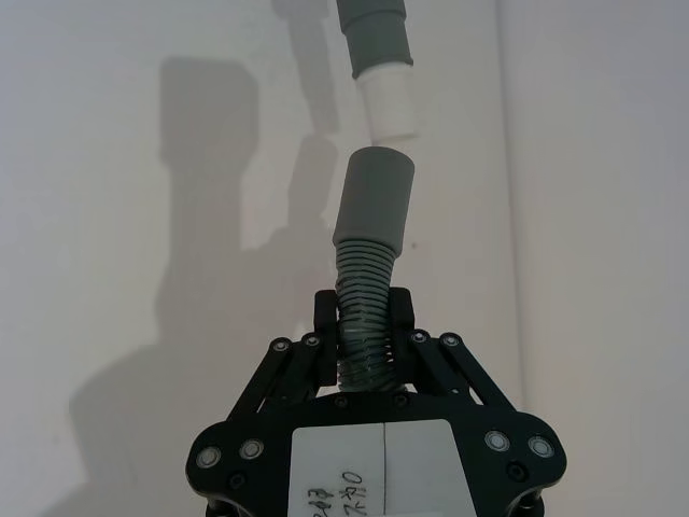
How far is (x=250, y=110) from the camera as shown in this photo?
0.247 meters

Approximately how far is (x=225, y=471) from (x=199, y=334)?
0.132m

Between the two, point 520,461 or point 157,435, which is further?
point 157,435

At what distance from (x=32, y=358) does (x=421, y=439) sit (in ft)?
0.591

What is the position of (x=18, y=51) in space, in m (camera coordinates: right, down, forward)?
(-0.157, -0.101, 0.204)

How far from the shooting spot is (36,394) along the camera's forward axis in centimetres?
18.8

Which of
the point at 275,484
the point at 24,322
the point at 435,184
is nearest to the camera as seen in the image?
the point at 275,484

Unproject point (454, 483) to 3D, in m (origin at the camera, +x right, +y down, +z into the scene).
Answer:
(0.025, 0.049, 0.092)

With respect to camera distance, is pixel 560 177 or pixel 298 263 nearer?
pixel 298 263

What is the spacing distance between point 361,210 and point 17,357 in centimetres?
16.5

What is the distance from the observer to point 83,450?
0.638 ft

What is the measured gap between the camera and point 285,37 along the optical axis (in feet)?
0.866

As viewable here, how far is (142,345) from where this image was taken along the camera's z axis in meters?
0.207

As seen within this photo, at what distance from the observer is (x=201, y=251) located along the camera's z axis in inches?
8.86

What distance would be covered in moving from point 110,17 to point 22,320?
160mm

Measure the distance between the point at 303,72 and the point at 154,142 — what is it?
104 mm

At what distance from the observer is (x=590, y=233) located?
1.243ft

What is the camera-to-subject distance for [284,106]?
25.9 cm

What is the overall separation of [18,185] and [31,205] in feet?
0.035

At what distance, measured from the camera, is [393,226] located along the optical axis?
176 millimetres

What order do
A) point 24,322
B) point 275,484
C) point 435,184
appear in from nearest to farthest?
1. point 275,484
2. point 24,322
3. point 435,184

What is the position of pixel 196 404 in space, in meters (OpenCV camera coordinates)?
(-0.075, 0.075, 0.218)

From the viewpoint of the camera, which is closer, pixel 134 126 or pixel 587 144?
pixel 134 126
